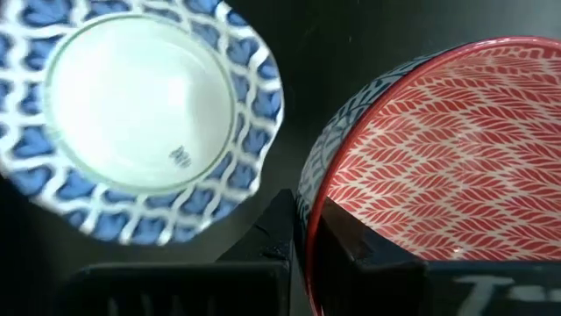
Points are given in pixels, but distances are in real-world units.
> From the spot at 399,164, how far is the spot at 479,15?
0.19 m
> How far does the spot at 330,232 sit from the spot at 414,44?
0.22 m
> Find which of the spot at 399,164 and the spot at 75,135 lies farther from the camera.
the spot at 75,135
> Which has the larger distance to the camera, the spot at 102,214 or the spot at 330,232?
the spot at 102,214
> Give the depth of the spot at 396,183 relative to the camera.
0.14 m
